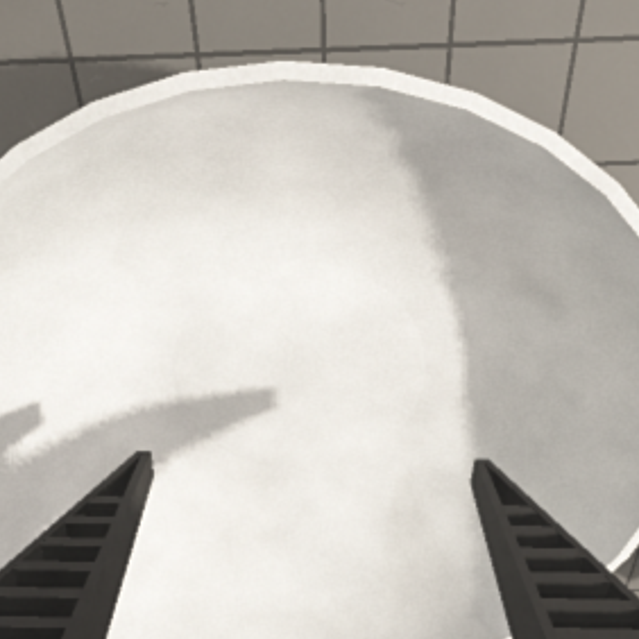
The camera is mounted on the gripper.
Q: What's the distance from my viewpoint to the bowl near (295, 363)? Answer in cm.
A: 18.9cm
Q: At what distance from the camera does pixel (184, 492) appear? Answer in cm.
A: 20.8cm
Q: Of pixel (513, 35) and pixel (250, 506), which sits deeper in the scene?
A: pixel (250, 506)
Q: What is the depth value of pixel (307, 635)? Answer in cm.
A: 21.0cm
Q: does the camera sit more than 10cm from pixel (329, 375)
A: yes
Q: Let me check the distance from pixel (250, 506) to the bowl near (295, 363). Answer in cm.
A: 6.2cm
Q: How much distance lies between pixel (184, 492) and pixel (307, 635), point to point? Answer in cm.
A: 6.5cm
